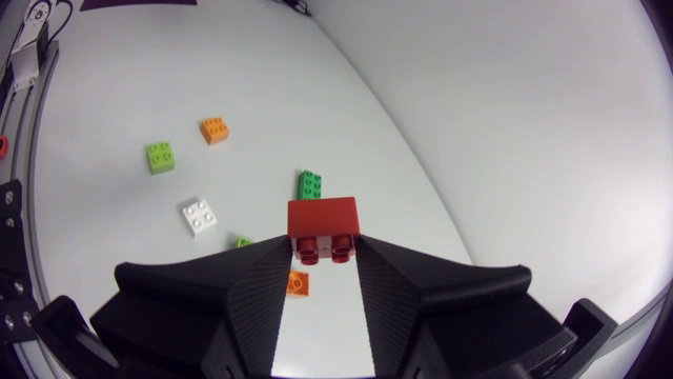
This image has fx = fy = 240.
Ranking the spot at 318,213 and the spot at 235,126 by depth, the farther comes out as the spot at 235,126.
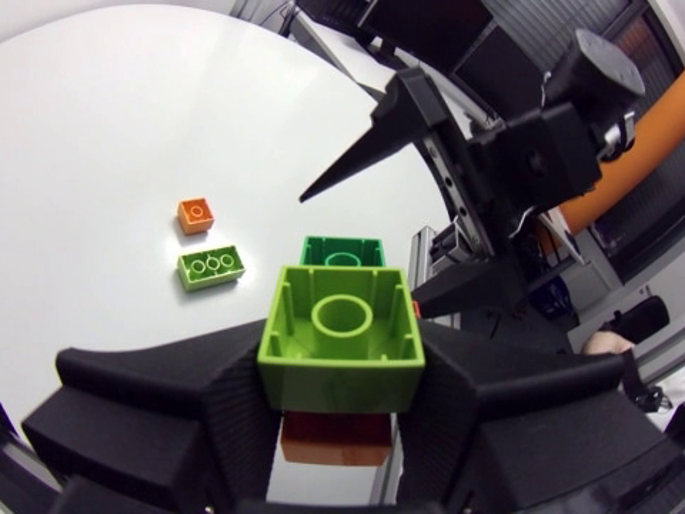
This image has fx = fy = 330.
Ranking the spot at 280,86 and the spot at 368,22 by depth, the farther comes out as the spot at 368,22.
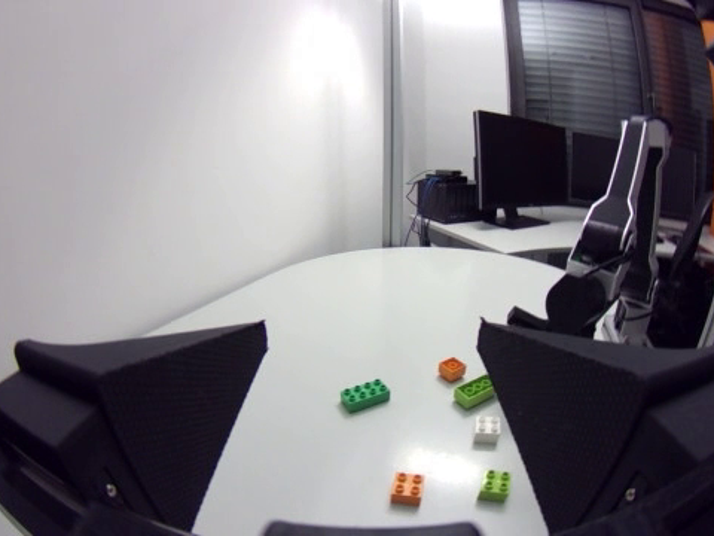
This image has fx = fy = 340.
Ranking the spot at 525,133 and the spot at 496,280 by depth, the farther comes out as the spot at 525,133.
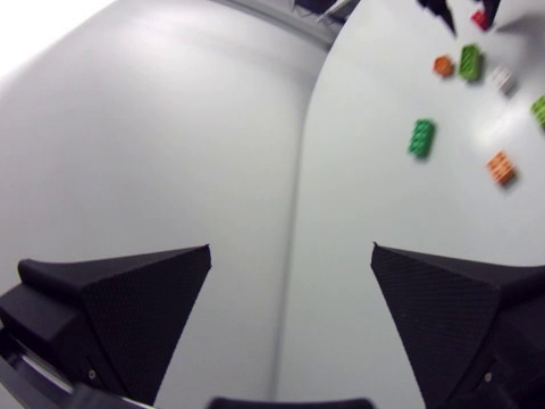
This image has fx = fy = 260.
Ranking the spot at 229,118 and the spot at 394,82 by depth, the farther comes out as the spot at 229,118.
